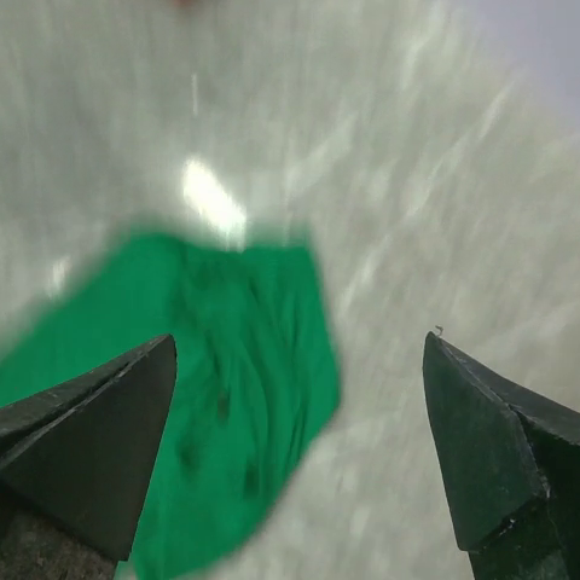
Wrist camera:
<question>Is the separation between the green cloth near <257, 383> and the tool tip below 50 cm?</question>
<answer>yes</answer>
